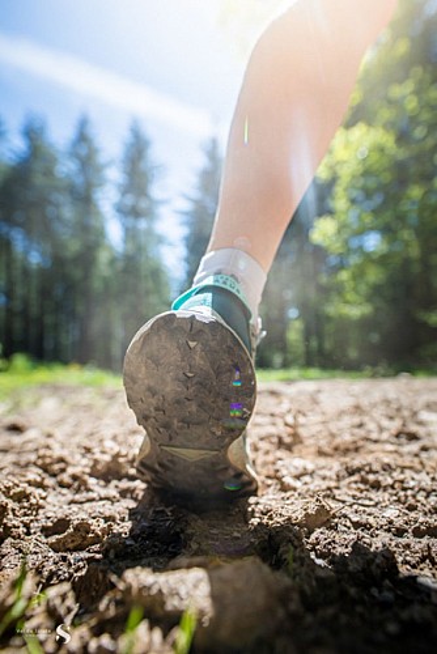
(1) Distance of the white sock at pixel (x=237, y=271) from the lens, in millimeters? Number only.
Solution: 496
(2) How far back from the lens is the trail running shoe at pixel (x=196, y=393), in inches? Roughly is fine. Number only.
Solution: 18
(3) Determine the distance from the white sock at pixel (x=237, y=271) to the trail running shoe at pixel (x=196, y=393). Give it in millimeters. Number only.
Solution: 126
